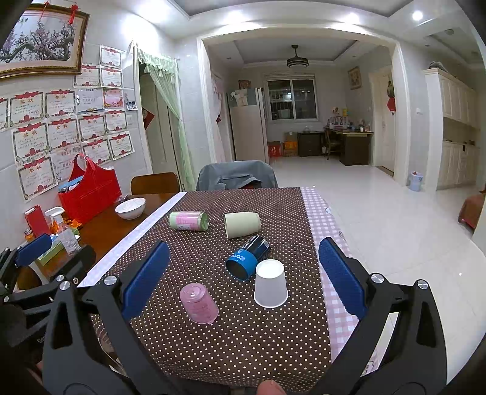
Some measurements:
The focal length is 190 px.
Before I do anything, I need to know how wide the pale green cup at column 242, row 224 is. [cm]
Just about 7.4 cm.
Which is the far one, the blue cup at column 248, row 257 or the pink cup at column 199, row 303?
It would be the blue cup.
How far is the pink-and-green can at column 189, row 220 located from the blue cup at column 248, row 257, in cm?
Roughly 28.6 cm.
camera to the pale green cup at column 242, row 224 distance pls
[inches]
Roughly 21.6 in from the viewpoint.
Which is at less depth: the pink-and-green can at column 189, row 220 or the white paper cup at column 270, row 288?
The white paper cup is closer to the camera.
